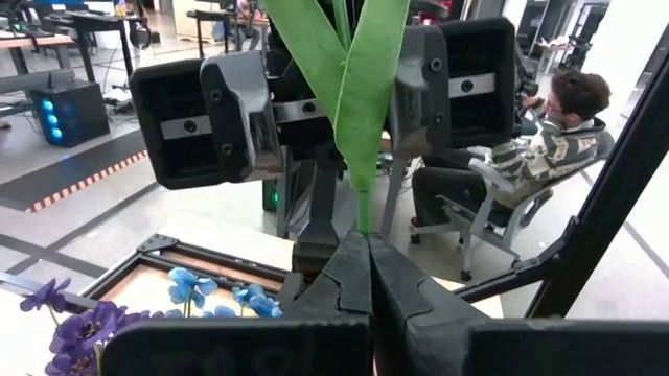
The distance from the camera to the person seen at (544, 146) comes out to 1.54 meters.
Measured from the camera, pixel (65, 208) is 2.22 meters away.
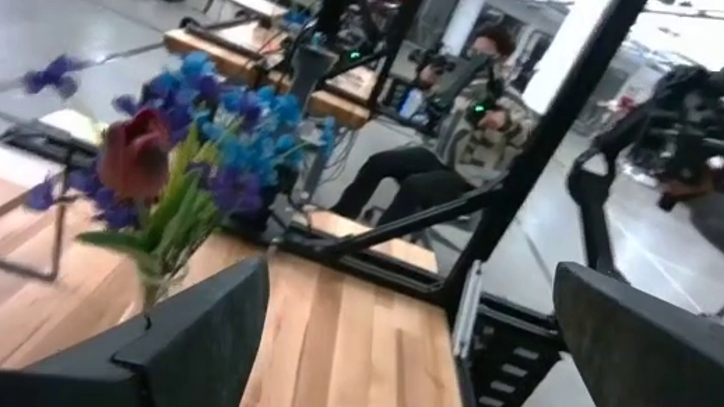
The distance from the camera to pixel (424, 385) comes out to 0.61 meters.
Measured from the camera, pixel (176, 389) is 0.07 meters away.
